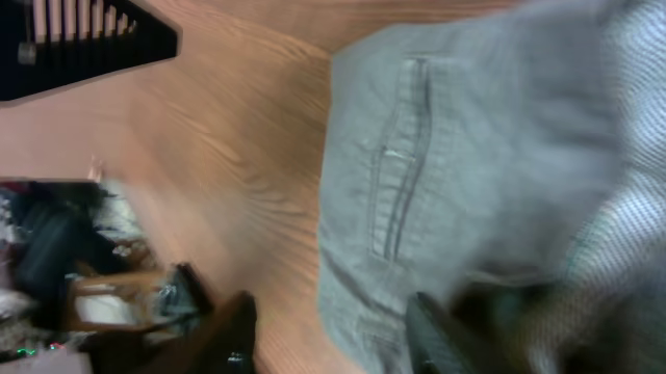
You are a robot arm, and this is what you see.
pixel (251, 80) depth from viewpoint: 0.432 m
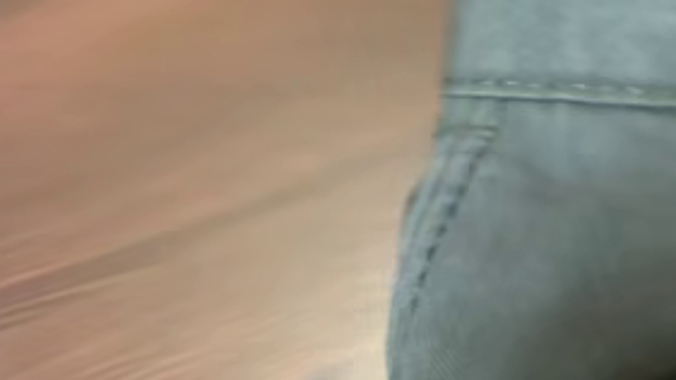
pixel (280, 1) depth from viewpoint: 0.428 m
